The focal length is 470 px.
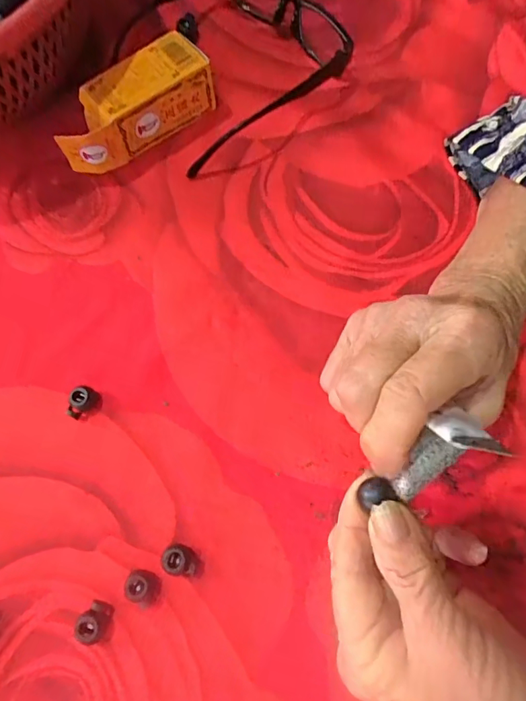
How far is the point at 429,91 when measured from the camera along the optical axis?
338mm

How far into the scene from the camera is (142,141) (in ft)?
1.077

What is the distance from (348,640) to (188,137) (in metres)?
0.324

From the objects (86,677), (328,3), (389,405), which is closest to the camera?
(389,405)

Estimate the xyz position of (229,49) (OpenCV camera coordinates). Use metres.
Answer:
(-0.026, -0.231, 0.359)

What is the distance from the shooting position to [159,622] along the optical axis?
9.73 inches

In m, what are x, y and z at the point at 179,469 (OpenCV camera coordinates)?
(-0.049, 0.069, 0.271)

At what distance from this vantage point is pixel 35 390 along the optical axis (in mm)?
284

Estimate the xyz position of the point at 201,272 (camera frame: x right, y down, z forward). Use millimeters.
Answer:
(-40, -50, 303)

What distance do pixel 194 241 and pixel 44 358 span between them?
0.120 meters

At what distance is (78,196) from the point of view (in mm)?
330

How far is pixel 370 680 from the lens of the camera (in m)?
0.187

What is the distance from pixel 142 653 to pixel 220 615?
44mm

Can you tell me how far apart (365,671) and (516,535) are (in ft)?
0.380

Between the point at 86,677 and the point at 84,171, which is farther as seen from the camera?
the point at 84,171

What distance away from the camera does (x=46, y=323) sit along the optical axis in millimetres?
295

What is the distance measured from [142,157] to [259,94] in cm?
10.2

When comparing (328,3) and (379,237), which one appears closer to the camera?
(379,237)

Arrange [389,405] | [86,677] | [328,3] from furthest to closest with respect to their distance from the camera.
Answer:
[328,3] > [86,677] > [389,405]

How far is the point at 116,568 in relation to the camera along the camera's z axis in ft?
0.837

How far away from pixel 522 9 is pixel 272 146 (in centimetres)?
22.7

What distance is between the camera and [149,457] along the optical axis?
0.897 feet
